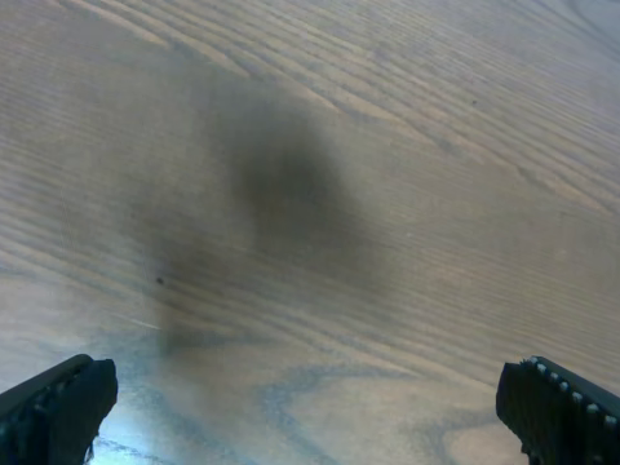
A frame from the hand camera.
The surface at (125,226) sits 26 centimeters from the camera.
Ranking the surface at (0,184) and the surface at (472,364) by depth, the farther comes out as the surface at (472,364).
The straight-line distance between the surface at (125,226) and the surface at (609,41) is 52 centimeters.
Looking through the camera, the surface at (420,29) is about 38 centimeters away.
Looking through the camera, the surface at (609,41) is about 45 centimeters away.
